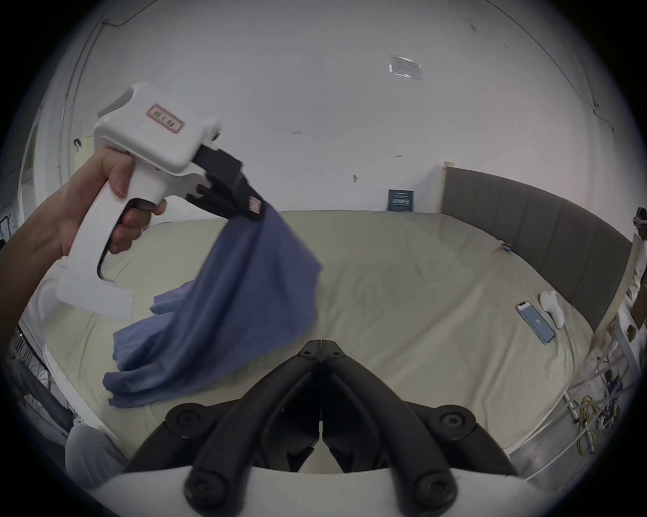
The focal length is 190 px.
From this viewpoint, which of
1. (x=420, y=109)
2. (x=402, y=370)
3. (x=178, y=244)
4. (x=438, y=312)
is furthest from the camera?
(x=420, y=109)

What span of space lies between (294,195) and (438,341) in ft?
3.43

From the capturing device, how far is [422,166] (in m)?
1.02

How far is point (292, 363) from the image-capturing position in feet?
0.27

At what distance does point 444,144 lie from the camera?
947 mm

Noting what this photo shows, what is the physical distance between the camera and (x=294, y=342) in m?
0.30

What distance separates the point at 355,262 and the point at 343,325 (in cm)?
23.0

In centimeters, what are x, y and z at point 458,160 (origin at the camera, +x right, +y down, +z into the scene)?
(93.0, -67.6, 99.0)

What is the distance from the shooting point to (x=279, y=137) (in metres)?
0.93

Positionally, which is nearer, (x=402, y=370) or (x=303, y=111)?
(x=402, y=370)

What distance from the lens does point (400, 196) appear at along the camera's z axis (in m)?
1.12

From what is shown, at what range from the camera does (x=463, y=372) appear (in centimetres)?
22.2

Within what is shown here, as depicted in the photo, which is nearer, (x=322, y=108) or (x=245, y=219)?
(x=245, y=219)

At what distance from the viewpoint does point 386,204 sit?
114.0cm

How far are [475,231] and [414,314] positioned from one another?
2.080 ft

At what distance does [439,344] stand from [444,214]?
37.75 inches

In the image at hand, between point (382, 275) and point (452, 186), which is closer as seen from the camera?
point (382, 275)

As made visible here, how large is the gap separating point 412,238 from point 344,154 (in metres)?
0.66

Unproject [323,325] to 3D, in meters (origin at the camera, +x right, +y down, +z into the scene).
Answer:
(0.000, 0.122, 0.338)

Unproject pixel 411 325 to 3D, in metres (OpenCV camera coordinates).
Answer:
(0.168, 0.126, 0.325)

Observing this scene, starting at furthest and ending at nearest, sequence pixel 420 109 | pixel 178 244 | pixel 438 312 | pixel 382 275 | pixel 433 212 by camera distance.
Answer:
1. pixel 433 212
2. pixel 420 109
3. pixel 178 244
4. pixel 382 275
5. pixel 438 312

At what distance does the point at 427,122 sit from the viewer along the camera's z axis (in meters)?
0.88

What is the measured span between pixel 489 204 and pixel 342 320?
857mm
